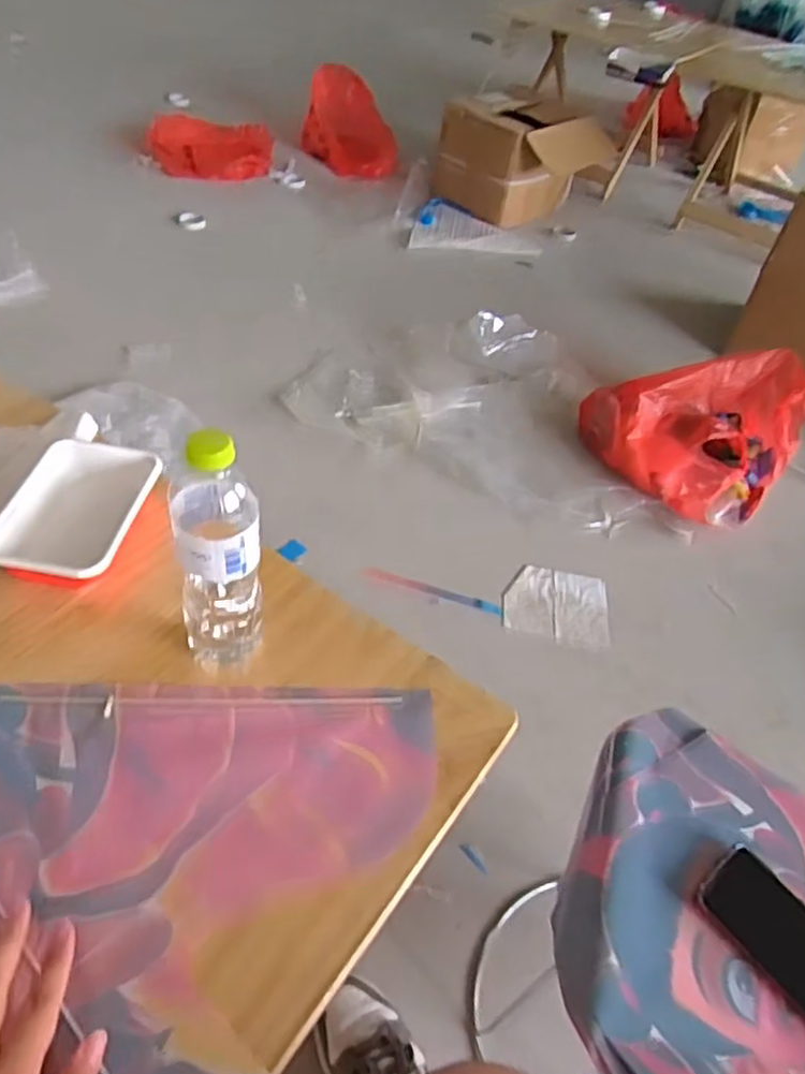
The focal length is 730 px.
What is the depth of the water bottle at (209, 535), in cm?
60.2
